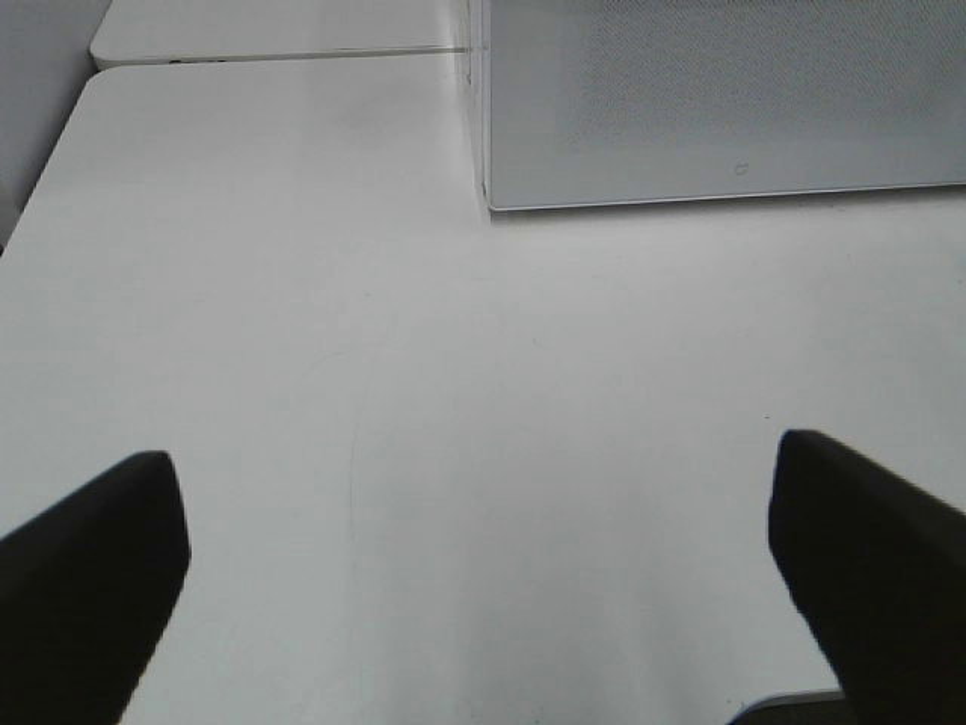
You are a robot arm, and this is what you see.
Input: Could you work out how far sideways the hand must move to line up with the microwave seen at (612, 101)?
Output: Right 88 millimeters.
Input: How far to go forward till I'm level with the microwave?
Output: About 383 millimeters.
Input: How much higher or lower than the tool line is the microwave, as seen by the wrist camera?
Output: Up 40 millimeters.
